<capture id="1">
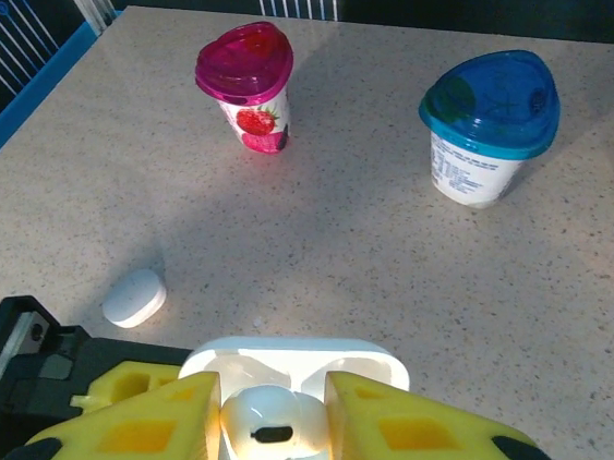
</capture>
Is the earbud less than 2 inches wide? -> yes
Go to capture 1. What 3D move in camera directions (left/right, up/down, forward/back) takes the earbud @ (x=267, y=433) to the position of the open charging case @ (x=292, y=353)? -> right 0.3 inches, up 0.3 inches, forward 1.0 inches
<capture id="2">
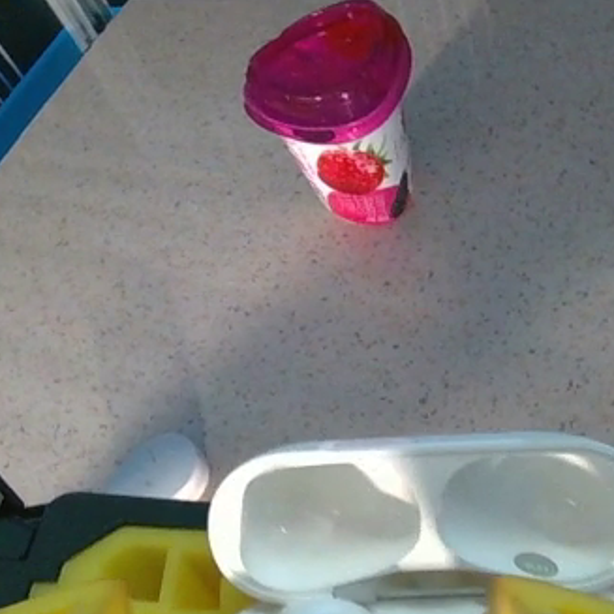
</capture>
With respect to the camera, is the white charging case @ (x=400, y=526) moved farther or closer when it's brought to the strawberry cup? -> farther
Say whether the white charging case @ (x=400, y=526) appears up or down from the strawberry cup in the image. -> down
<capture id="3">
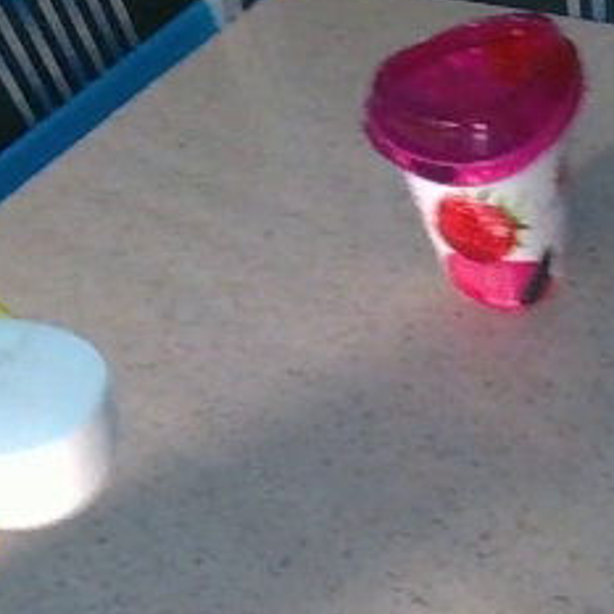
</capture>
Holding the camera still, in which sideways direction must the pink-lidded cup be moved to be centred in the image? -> left
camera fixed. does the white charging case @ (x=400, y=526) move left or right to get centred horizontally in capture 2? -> left
